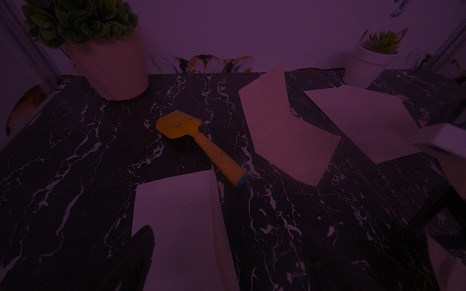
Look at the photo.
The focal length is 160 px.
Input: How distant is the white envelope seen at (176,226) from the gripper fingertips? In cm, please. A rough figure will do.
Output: 13 cm
